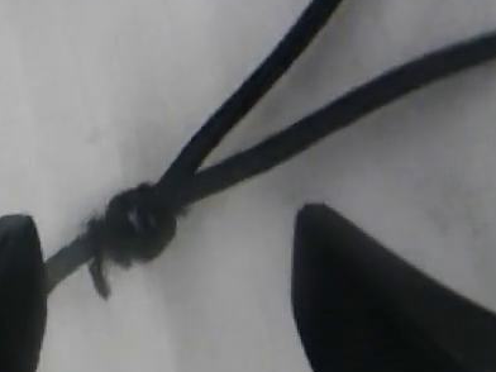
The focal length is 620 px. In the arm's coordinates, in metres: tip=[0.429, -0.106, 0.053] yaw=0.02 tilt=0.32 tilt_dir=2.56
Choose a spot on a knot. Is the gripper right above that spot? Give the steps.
Knot: at (136, 223)
Spot straight below the gripper: (225, 184)
Offset right in the image ≈ -0.027 m
Offset up in the image ≈ -0.013 m
Image right, in the arm's axes = (cos(yaw), sin(yaw)) = (cos(0.02), sin(0.02)) = (1.000, 0.020)
Image up, in the arm's axes = (-sin(yaw), cos(yaw)) = (-0.020, 1.000)
Move = offset right × image right + offset up × image up = -0.027 × (1.000, 0.020) + (-0.013) × (-0.020, 1.000) = (-0.027, -0.014) m
Target = tip + move = (0.429, -0.106) + (-0.027, -0.014) = (0.402, -0.120) m
Length of the move = √((-0.027)² + (-0.014)²) = 0.030 m
Lined up (within 0.02 m)? 0.030 ≥ 0.02, so no
